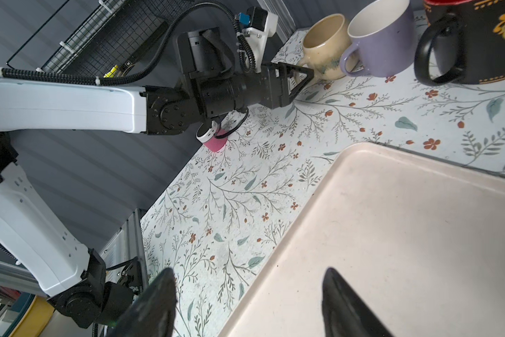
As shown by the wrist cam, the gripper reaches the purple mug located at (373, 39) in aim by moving up.
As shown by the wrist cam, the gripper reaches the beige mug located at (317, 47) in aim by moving up.
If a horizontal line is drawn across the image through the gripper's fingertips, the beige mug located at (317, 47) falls above it.
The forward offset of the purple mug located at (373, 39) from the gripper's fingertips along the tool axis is 0.31m.
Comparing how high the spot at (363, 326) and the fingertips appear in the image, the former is lower.
